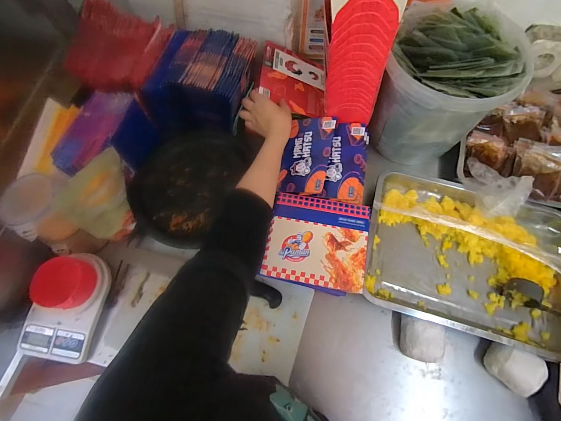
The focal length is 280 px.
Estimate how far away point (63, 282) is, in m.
0.496
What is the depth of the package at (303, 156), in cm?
55.8
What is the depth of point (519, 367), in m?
0.447
